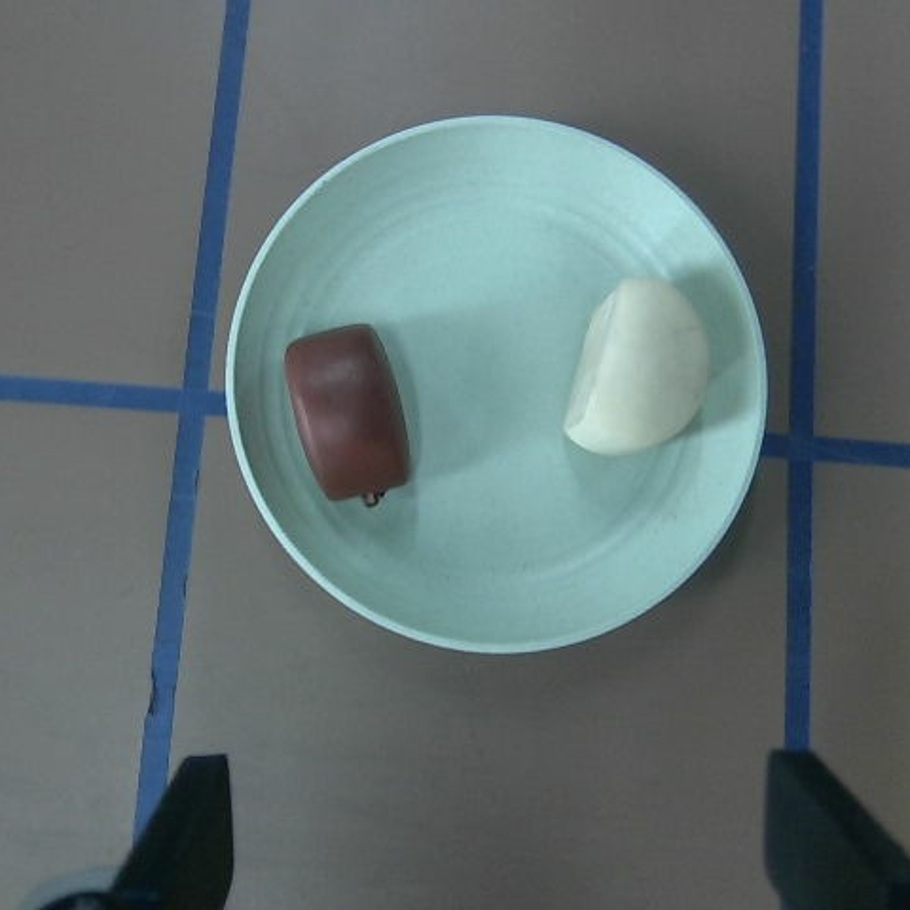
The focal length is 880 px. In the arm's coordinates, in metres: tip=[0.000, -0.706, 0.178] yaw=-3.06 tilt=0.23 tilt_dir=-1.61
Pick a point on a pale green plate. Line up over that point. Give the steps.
Pale green plate: at (476, 236)
Where the gripper would land: (444, 666)
Gap right in the picture ≈ 0.014 m
Gap up in the picture ≈ 0.167 m
Picture right, in the arm's axes = (cos(yaw), sin(yaw)) = (cos(-3.06), sin(-3.06)) = (-0.997, -0.082)
Picture up, in the arm's axes = (-sin(yaw), cos(yaw)) = (0.082, -0.997)
Move = gap right × picture right + gap up × picture up = 0.014 × (-0.997, -0.082) + 0.167 × (0.082, -0.997) = (0.000, -0.168) m
New position = tip + move = (0.000, -0.706) + (0.000, -0.168) = (0.000, -0.874) m
Distance to move = √(0.000² + (-0.168)²) = 0.168 m
Lined up before moving (within 0.02 m)? 0.168 ≥ 0.02, so no
